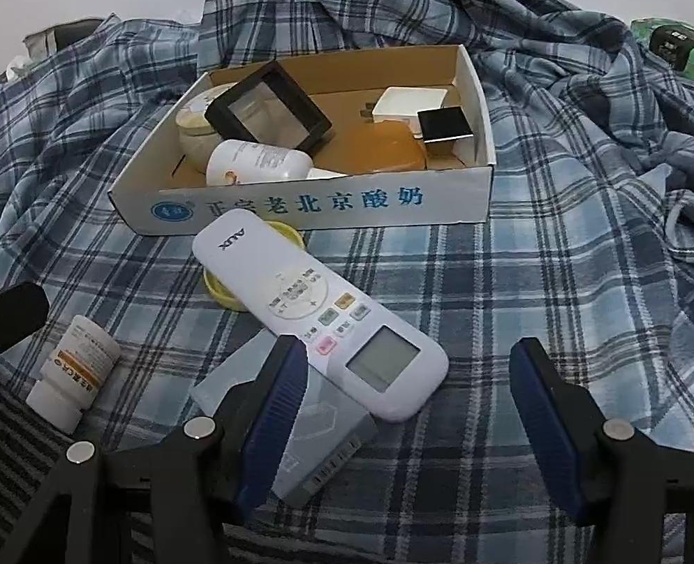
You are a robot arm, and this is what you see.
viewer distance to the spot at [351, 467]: 15.9 cm
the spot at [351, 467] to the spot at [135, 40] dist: 46.1 cm
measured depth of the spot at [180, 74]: 39.6 cm
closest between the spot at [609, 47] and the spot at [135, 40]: the spot at [609, 47]
